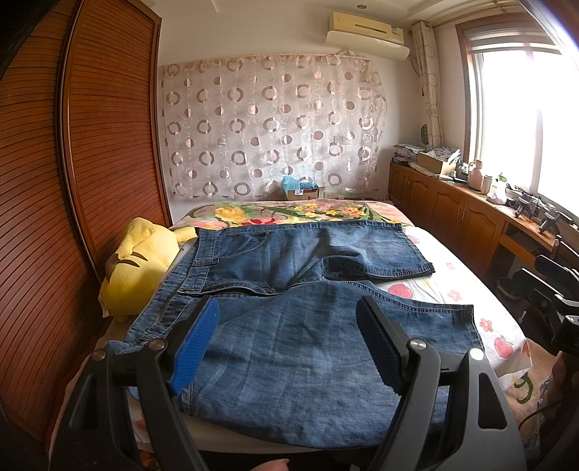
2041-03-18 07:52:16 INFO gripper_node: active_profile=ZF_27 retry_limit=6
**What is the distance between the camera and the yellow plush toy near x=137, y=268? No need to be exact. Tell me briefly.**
About 53 cm.

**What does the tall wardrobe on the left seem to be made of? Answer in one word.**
Wood

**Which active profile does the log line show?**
The log line shows ZF_27 as the active profile.

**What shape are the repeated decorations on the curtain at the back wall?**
Round, like rings

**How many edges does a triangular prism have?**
A triangular prism has nine edges.

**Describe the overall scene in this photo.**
This is a bedroom with a bed in the middle, and large pieces of denim clothing are spread over a floral bedcover. A tall wooden wardrobe stands on the left, and a long wooden cabinet with assorted items on top runs below a bright window on the right. Black gripper parts are visible in the foreground.

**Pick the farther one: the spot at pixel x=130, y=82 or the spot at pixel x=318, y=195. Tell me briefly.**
The spot at pixel x=318, y=195, it's more distant.

